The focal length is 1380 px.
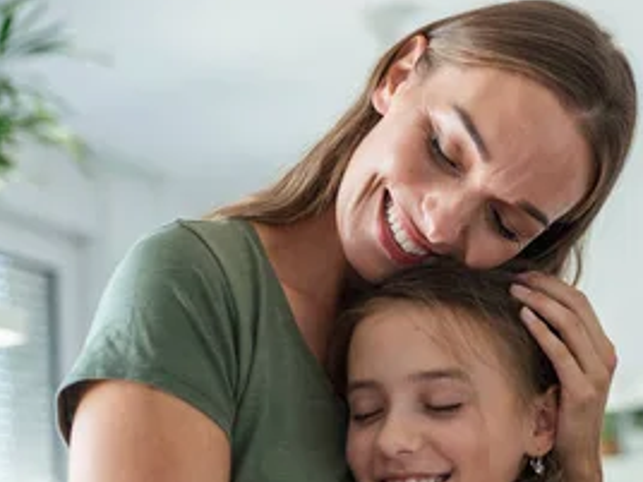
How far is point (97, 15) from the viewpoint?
402 centimetres

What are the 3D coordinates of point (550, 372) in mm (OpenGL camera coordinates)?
(208, -120, -1237)

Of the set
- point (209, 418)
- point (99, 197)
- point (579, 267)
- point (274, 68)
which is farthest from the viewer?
point (99, 197)

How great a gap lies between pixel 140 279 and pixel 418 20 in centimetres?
318

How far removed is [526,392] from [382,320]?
0.16 meters

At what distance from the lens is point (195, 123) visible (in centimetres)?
491

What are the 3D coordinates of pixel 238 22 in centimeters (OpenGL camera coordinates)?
(-24, 63, -407)

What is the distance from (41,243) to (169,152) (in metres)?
0.60

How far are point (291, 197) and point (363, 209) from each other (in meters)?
0.08

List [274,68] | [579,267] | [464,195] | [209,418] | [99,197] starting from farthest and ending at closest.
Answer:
[99,197], [274,68], [579,267], [464,195], [209,418]

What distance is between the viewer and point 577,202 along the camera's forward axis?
1235mm

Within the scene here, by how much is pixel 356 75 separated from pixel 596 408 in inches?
133

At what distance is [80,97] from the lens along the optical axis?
4.61 metres

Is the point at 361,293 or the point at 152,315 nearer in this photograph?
the point at 152,315

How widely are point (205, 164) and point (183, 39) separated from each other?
4.17 ft

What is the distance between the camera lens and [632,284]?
5.14 m

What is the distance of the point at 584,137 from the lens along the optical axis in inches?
46.5

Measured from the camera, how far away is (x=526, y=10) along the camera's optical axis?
119cm

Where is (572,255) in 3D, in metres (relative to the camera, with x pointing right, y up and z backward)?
(0.28, -0.02, -1.52)

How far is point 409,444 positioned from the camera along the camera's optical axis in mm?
1089

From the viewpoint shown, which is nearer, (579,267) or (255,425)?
(255,425)

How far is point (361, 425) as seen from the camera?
114 cm
